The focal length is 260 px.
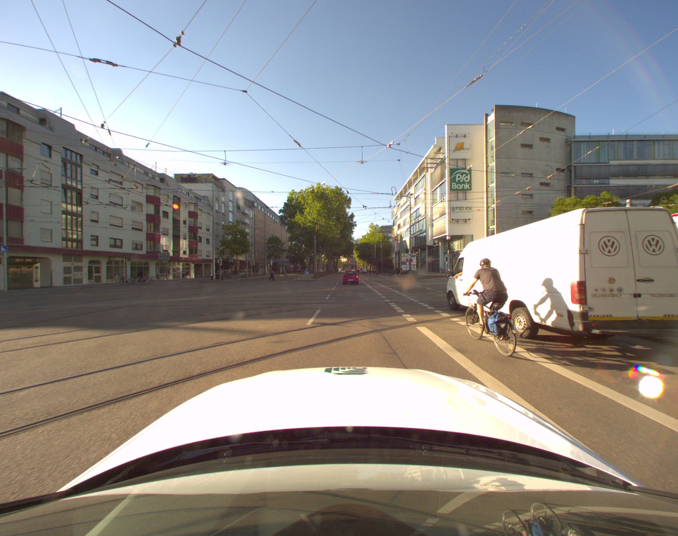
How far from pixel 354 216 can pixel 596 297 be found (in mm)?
60720

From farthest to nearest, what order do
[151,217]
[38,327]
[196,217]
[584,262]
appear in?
1. [196,217]
2. [151,217]
3. [38,327]
4. [584,262]

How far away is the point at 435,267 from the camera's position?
5618 cm

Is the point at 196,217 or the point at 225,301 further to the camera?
the point at 196,217

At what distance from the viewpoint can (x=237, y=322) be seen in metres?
7.76

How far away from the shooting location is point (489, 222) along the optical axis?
40.0 meters

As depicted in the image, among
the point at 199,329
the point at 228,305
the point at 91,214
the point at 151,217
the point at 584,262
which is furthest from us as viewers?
the point at 151,217

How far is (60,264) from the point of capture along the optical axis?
27.3 metres

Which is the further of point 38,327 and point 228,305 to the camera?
point 228,305

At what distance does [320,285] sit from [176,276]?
34.6m

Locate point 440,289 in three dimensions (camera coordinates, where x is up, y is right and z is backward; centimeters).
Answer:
(-161, 765, -1962)

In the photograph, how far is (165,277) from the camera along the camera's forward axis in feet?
124

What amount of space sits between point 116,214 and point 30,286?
1181cm

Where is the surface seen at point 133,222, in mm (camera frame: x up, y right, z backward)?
(6236, -28775, -36858)

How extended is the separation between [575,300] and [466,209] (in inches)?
1692

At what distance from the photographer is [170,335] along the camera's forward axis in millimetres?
6323

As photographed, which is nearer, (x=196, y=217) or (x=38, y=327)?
(x=38, y=327)

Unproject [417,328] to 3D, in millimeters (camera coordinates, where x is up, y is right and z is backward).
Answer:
(-1557, 2046, -6749)

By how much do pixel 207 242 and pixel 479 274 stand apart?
6151cm

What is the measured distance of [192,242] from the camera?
165 ft

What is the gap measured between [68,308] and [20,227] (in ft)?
69.9

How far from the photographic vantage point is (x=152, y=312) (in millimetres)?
9782

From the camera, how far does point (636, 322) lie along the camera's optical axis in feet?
13.3
